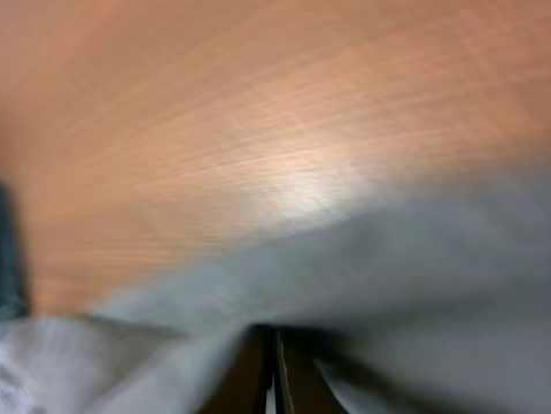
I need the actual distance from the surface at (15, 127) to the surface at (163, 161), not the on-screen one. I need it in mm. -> 391 mm
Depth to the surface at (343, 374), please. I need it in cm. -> 13 cm
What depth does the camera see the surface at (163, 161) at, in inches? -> 9 in
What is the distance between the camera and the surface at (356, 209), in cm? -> 13 cm
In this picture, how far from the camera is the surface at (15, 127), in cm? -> 48 cm
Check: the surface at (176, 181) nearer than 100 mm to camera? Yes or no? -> no
